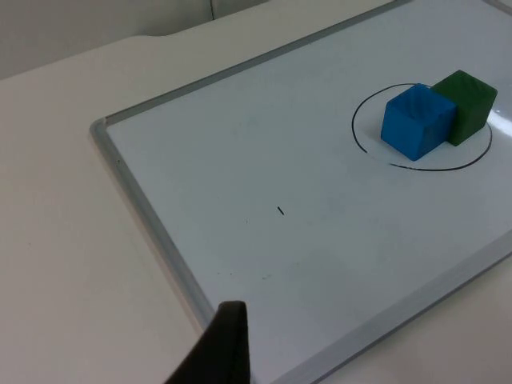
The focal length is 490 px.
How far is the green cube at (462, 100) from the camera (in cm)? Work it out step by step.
True size ≈ 6.5 cm
Edge pixels: (447, 77), (480, 128)
Size in the image = sqrt((480 - 447)^2 + (128 - 77)^2) = 61 px
Depth = focal length * true size / size in the image = 490 * 6.5 / 61 = 52.2 cm
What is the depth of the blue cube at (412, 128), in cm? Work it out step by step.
True size ≈ 6.7 cm
Edge pixels: (399, 150), (434, 92)
Size in the image = sqrt((434 - 399)^2 + (150 - 92)^2) = 68 px
Depth = focal length * true size / size in the image = 490 * 6.7 / 68 = 48.3 cm
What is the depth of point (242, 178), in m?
0.52
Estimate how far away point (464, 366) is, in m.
0.38
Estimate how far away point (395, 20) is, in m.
0.70
